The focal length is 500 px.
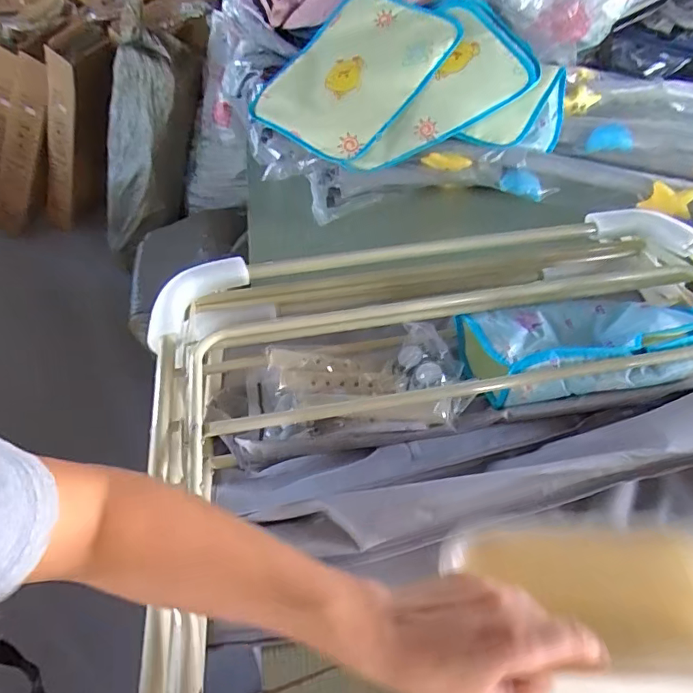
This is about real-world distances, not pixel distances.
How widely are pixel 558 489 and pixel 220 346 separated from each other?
400mm

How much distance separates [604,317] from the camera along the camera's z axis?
2.098ft

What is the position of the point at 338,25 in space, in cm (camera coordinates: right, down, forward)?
(-1.8, -69.3, 109.2)

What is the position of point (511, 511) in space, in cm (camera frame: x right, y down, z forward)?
(16.2, 16.3, 49.6)

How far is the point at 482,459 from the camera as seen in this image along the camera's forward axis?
54.2cm

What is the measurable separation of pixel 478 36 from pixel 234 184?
106.6cm

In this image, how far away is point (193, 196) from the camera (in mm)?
1847

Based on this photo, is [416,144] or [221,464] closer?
[221,464]

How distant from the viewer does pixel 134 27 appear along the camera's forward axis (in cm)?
147.2

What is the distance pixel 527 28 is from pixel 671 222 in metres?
0.612

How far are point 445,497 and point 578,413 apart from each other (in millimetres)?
209

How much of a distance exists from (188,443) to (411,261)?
1.271ft

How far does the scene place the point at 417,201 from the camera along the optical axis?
98.1 centimetres

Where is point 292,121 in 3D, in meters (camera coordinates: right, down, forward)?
(-0.109, -0.451, 1.013)

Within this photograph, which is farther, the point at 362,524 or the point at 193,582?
the point at 362,524

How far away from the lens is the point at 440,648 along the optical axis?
27.9 centimetres

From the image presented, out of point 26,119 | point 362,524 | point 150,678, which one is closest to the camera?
point 150,678

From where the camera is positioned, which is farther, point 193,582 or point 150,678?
point 150,678

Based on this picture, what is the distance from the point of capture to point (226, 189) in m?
1.825

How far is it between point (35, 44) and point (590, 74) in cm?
157.5

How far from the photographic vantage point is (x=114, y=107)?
159.7 cm

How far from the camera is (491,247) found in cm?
71.6

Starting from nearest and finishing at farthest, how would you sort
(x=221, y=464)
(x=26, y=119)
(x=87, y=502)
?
1. (x=87, y=502)
2. (x=221, y=464)
3. (x=26, y=119)
